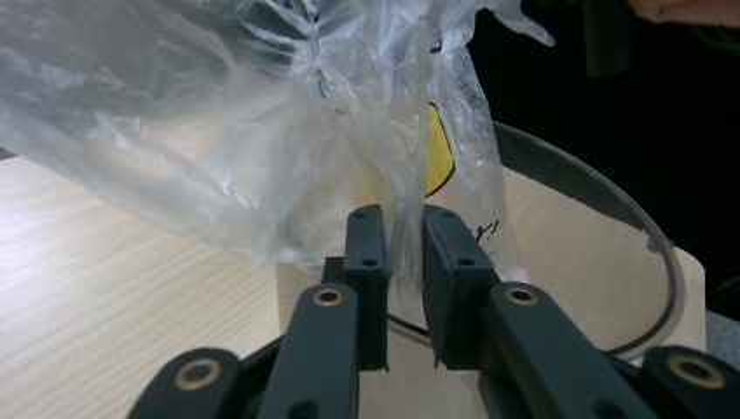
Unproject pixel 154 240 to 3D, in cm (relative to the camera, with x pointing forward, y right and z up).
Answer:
(31.5, -18.0, -2.5)

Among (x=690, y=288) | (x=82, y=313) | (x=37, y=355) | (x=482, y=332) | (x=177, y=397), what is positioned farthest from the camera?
(x=690, y=288)

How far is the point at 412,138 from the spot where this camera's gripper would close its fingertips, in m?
0.03

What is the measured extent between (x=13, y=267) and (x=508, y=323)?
0.35 m

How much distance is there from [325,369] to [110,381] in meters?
0.24

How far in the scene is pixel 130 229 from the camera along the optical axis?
32.0cm

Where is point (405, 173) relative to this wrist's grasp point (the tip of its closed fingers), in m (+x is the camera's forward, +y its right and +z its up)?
(0.004, 0.001, 0.019)

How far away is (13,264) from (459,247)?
1.111ft

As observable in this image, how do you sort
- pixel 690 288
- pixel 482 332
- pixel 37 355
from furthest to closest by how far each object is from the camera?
pixel 690 288, pixel 37 355, pixel 482 332

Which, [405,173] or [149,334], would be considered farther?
[149,334]

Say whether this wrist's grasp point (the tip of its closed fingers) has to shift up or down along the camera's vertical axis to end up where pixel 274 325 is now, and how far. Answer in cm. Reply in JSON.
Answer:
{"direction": "down", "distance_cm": 7.6}

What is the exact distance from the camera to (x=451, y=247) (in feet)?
0.28

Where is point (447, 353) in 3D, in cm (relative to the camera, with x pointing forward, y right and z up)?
(8.5, 1.7, -3.2)

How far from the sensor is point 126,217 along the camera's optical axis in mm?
331

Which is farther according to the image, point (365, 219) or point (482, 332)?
point (365, 219)

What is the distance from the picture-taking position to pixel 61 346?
0.23 meters

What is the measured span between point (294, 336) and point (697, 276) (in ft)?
1.67

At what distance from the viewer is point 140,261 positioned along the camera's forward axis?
0.972ft

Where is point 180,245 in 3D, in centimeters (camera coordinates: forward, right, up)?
(31.7, -15.9, -3.0)

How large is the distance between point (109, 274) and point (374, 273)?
282 mm

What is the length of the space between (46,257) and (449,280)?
13.06 inches

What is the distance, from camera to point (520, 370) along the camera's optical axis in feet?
0.19

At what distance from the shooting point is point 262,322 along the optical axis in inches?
10.76

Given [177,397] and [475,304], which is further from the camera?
[475,304]

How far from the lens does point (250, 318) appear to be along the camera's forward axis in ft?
0.90

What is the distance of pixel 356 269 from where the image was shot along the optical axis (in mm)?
81

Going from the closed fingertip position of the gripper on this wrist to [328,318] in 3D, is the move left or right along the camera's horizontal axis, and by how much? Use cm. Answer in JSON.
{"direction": "left", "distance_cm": 1.7}
